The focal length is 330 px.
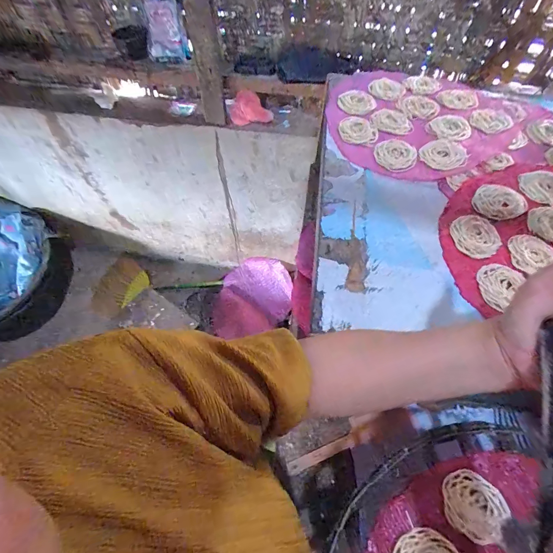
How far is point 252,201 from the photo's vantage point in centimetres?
122.7

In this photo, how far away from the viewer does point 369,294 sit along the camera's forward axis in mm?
451

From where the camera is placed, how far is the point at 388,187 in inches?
21.93

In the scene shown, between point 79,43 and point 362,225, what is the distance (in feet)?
3.431

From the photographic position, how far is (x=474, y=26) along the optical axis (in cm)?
79.8

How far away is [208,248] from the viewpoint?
5.050 feet

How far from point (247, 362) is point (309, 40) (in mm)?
939

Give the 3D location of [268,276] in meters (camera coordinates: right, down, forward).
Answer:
(-0.039, -0.001, 1.559)

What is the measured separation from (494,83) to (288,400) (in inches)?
40.09

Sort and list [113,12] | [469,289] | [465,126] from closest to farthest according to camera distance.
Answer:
1. [469,289]
2. [465,126]
3. [113,12]

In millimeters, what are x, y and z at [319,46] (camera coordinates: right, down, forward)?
(117, -629, 908)

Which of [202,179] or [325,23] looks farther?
[202,179]

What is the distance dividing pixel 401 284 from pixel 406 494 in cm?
24.8

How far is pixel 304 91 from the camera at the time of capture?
945 millimetres

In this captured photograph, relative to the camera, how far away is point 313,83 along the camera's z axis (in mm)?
890

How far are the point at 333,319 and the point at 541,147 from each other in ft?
1.745

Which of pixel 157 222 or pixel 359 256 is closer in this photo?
pixel 359 256

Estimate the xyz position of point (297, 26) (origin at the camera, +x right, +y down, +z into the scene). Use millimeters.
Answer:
(54, -648, 860)

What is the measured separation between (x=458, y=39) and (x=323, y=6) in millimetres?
345

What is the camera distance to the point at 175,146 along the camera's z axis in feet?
3.439

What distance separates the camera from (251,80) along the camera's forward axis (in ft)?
2.937

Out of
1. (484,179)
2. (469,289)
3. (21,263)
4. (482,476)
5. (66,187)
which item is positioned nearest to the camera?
(482,476)

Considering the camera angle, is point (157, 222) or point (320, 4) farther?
point (157, 222)
